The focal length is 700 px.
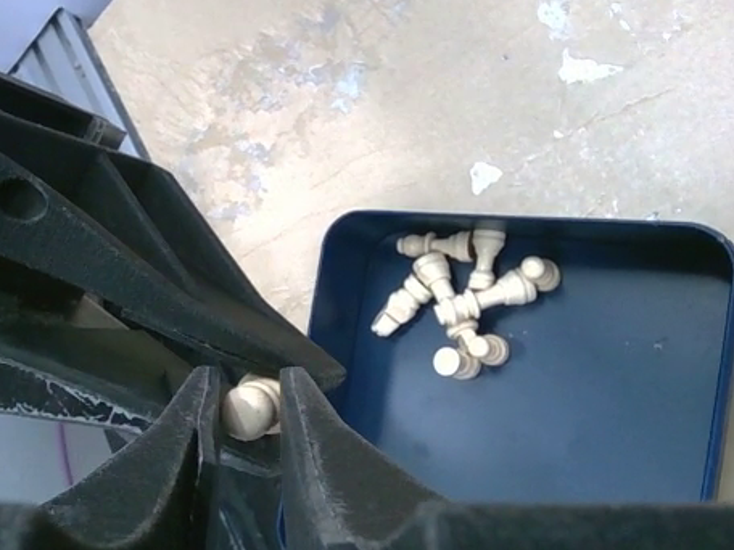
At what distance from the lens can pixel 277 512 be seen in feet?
1.348

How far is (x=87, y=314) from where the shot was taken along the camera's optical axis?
0.154 m

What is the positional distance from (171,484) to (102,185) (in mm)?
105

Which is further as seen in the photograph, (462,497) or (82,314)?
(462,497)

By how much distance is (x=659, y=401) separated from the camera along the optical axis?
33.5 cm

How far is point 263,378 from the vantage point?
0.513 feet

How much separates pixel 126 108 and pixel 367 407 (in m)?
0.311

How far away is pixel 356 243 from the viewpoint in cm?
38.7

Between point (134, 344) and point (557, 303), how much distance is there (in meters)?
0.253

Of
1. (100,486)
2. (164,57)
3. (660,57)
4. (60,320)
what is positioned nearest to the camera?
(100,486)

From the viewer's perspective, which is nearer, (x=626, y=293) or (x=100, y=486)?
(x=100, y=486)

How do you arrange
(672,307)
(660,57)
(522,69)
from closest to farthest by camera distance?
(672,307)
(660,57)
(522,69)

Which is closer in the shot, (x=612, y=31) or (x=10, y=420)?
(x=612, y=31)

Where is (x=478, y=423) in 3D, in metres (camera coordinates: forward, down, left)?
(0.369, 0.077, -0.056)

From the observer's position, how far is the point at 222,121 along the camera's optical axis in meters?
0.485

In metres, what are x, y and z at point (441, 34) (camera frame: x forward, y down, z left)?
(0.420, -0.138, -0.041)

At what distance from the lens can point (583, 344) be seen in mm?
354

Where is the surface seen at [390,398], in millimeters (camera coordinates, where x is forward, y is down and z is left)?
(393, 69, -12)

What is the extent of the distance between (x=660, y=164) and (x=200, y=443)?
0.313 metres

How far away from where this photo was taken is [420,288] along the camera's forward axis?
15.01 inches

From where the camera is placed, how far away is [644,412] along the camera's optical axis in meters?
0.337

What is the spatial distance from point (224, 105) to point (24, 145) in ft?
1.169

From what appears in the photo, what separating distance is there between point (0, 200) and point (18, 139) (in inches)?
0.97
